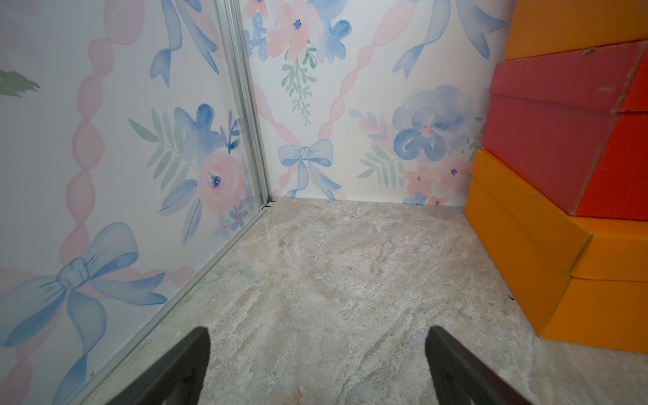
Compute the depth of the spot at pixel 534,389 in camera coordinates. In centimetres, please. Answer: approximately 19.2 centimetres
Compute the depth of the spot at pixel 475,380 in camera coordinates. In centimetres, please. Answer: approximately 6.5 centimetres
Compute the depth of the spot at pixel 183,75 in camera coordinates. In centimetres, please. Answer: approximately 37.2 centimetres
Compute the depth of the spot at pixel 388,28 in camera coordinates. In centimetres, please. Answer: approximately 40.9 centimetres
Compute the depth of the spot at pixel 456,243 in camera coordinates. In centimetres, please. Answer: approximately 36.4 centimetres
Compute the depth of the spot at pixel 414,357 in camera coordinates. In centimetres, please. Answer: approximately 22.1 centimetres
How far is it from the spot at pixel 456,243 over to the spot at pixel 414,357? In centimetres, please. Answer: approximately 20.8 centimetres
Estimate the distance from the camera to the spot at pixel 177,128. In centimetres, please. Answer: approximately 36.6 centimetres
